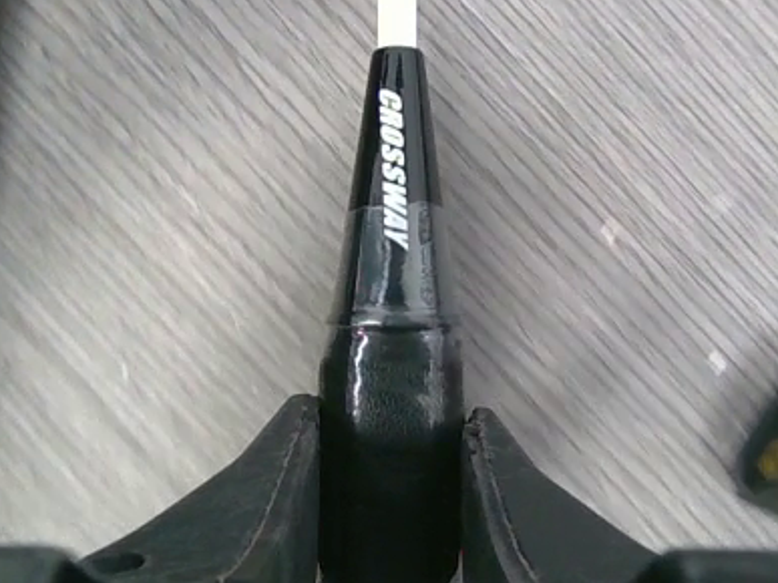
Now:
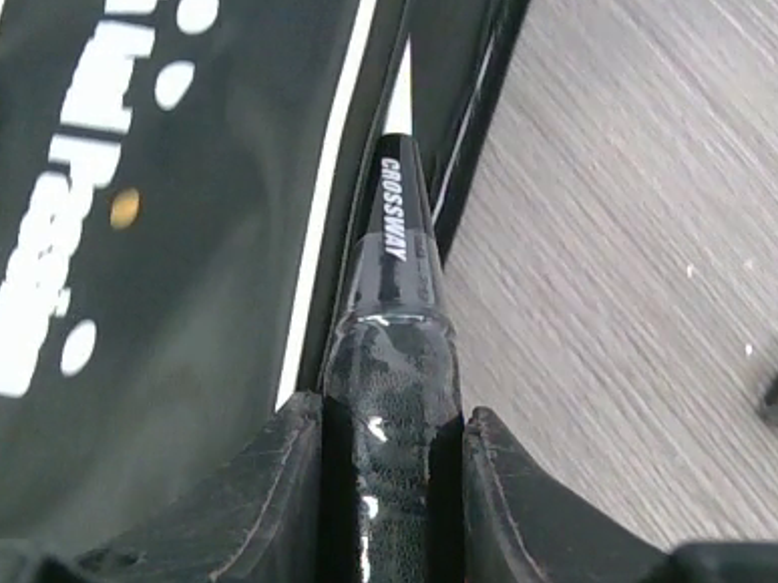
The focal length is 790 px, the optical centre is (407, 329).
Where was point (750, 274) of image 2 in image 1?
[723, 221]
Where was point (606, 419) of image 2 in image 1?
hidden
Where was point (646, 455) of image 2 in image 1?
hidden
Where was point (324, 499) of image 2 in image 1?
on the gripper
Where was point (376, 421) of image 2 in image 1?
moved
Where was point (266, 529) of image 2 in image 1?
on the gripper
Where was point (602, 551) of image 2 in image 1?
on the gripper
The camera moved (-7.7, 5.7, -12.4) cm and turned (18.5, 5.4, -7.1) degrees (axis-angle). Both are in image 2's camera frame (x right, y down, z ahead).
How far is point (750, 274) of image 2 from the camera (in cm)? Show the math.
Same point in image 1: (723, 221)
Lens distortion: small
Without the rotation = (723, 221) rotated by (-18.5, -5.4, 7.1) degrees = (638, 512)
Parallax in y = 512 - 274 = 238 px
Pixels from centre = 512 - 329 = 183 px
Depth = (focal length · move down - pixels from centre · move ahead) / parallax = (790 · 5.7 - 183 · (-12.4)) / 238 = (4503 - (-2269.2)) / 238 = 6772.2 / 238 = 28.5 cm
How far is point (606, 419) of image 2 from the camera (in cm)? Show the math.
Same point in image 1: hidden, so can't triangulate
Depth ≈ 26.5 cm
